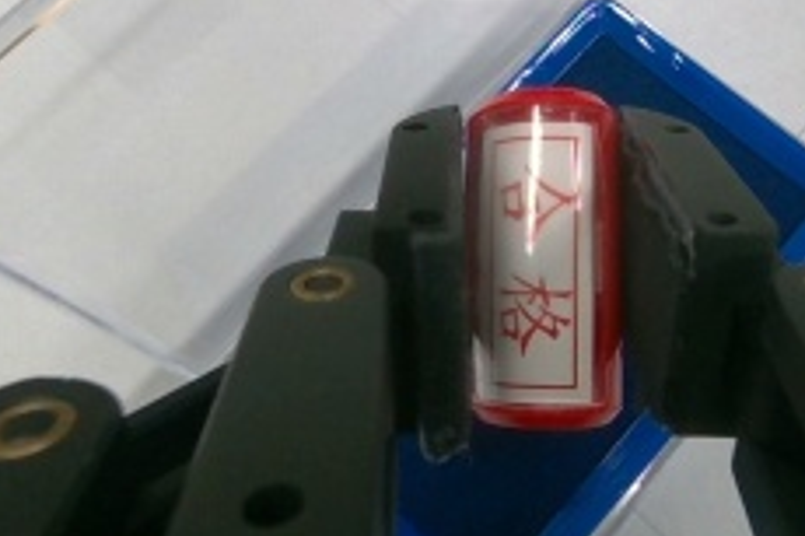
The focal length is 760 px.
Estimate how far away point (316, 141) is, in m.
0.20
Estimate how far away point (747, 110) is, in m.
0.18
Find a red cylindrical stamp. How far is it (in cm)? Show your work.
Position in the image: (544, 131)
Opposite edges: (541, 89), (546, 428)
Apparent size = √((546 - 541)² + (428 - 89)²) = 339 px
True size ≈ 4.8 cm
Distance = focal length · true size / apparent size = 760 · 4.8 / 339 = 10.8 cm
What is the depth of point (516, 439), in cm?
16.4
